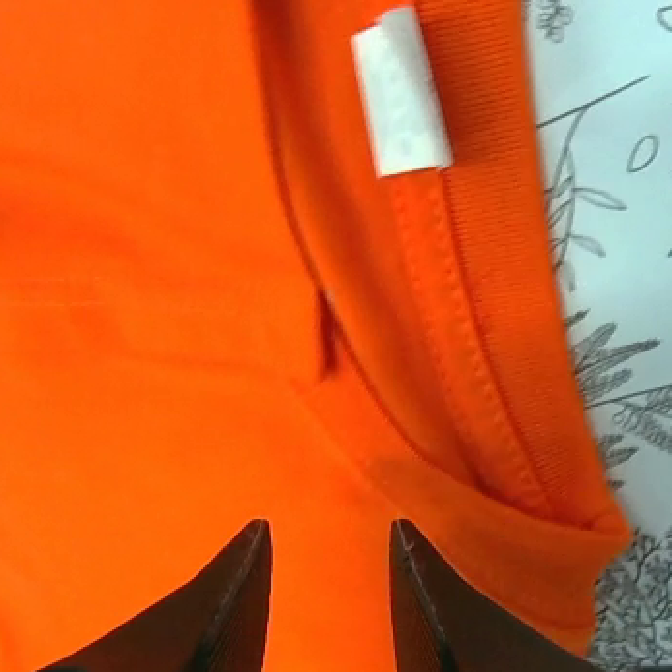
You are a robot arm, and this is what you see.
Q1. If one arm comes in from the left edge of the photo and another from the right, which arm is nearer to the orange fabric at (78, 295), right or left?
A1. Left.

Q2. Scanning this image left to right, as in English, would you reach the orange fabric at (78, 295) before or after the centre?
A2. Before.

